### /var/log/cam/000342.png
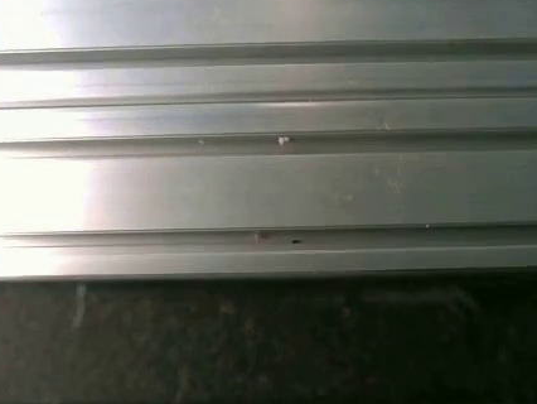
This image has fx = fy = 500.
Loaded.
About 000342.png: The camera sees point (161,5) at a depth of 224 mm.
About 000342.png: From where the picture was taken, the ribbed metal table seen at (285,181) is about 215 mm away.
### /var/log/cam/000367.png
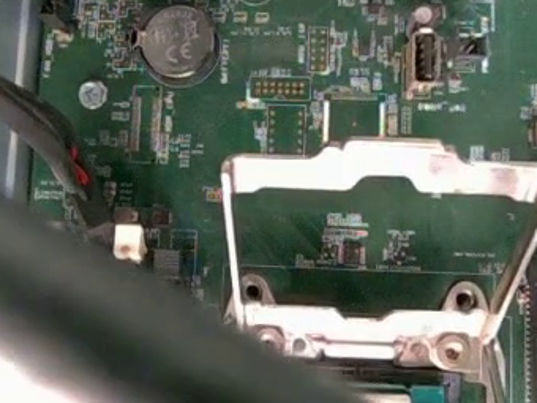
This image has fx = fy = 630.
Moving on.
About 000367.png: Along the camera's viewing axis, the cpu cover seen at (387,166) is 112 mm out.
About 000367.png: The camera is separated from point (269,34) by 171 mm.
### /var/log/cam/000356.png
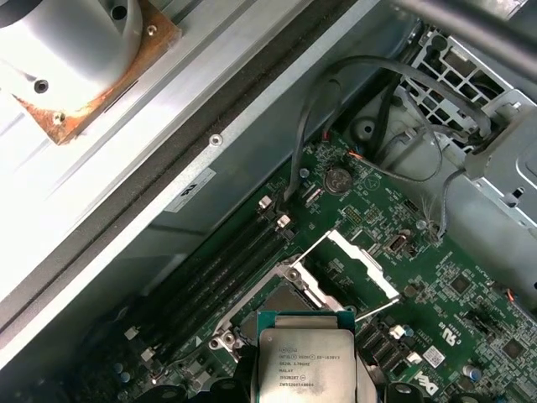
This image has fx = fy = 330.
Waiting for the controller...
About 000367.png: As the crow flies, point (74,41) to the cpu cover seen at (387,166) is 106 mm.
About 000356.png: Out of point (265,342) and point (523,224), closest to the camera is point (265,342).
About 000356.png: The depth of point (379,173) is 269 mm.
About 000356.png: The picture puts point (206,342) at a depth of 261 mm.
